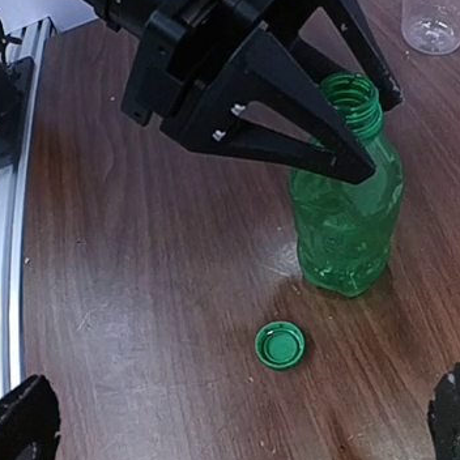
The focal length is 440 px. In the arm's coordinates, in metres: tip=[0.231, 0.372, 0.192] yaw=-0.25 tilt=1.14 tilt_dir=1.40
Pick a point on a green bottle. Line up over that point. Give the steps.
Green bottle: at (344, 220)
Where the gripper would land: (295, 458)
Gap right in the picture ~ 0.038 m
Gap up in the picture ~ 0.103 m
Picture right, in the arm's axes = (cos(yaw), sin(yaw)) = (cos(-0.25), sin(-0.25)) = (0.969, -0.247)
Picture up, in the arm's axes = (-sin(yaw), cos(yaw)) = (0.247, 0.969)
Move = gap right * picture right + gap up * picture up = 0.038 * (0.969, -0.247) + 0.103 * (0.247, 0.969) = (0.062, 0.090) m
Target = tip + move = (0.231, 0.372) + (0.062, 0.090) = (0.293, 0.462) m
Length of the move = sqrt(0.062**2 + 0.090**2) = 0.109 m
Already lined up (within 0.02 m)? 0.109 >= 0.02, so no
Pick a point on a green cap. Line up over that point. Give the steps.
Green cap: at (280, 343)
Where the gripper would land: (295, 458)
Gap right in the picture ~ -0.005 m
Gap up in the picture ~ 0.076 m
Picture right, in the arm's axes = (cos(yaw), sin(yaw)) = (cos(-0.25), sin(-0.25)) = (0.969, -0.247)
Picture up, in the arm's axes = (-sin(yaw), cos(yaw)) = (0.247, 0.969)
Move = gap right * picture right + gap up * picture up = -0.005 * (0.969, -0.247) + 0.076 * (0.247, 0.969) = (0.014, 0.075) m
Target = tip + move = (0.231, 0.372) + (0.014, 0.075) = (0.245, 0.447) m
Length of the move = sqrt(0.014**2 + 0.075**2) = 0.076 m
Already lined up (within 0.02 m)? 0.076 >= 0.02, so no
